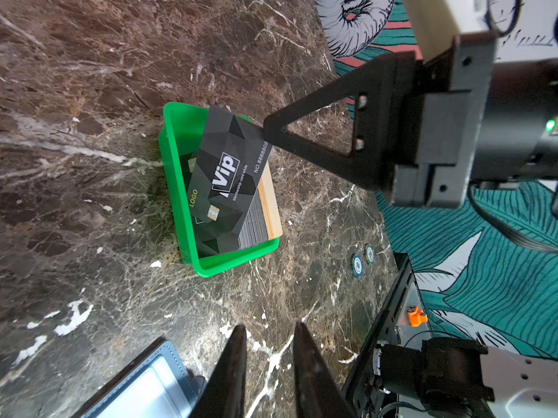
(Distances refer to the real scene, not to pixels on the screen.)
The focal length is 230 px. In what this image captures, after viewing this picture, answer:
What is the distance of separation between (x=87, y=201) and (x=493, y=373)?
448 millimetres

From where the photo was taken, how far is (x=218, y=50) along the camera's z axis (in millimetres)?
280

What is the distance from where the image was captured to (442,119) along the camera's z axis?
3.75 inches

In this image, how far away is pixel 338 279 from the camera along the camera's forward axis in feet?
1.249

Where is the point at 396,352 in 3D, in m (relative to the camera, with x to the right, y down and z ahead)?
(0.182, 0.209, 0.384)

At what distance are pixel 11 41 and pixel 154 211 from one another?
13.8cm

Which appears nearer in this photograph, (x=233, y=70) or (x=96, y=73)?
(x=96, y=73)

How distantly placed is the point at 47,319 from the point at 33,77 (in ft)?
0.495

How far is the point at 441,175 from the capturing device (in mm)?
101

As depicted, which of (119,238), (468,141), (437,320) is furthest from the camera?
(437,320)

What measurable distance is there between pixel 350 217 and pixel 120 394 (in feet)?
1.284

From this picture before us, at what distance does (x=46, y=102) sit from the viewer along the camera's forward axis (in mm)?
153

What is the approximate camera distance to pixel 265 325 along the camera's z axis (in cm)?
25.9

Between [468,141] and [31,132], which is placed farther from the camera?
[31,132]

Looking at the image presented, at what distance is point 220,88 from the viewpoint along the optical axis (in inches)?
10.70

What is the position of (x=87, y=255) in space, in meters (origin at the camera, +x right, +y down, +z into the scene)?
(-0.133, 0.030, 0.157)

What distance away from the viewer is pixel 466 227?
54.6cm

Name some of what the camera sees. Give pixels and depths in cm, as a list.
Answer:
- green tray (230, 262): 19.5 cm
- black plastic VIP card (226, 180): 18.5 cm
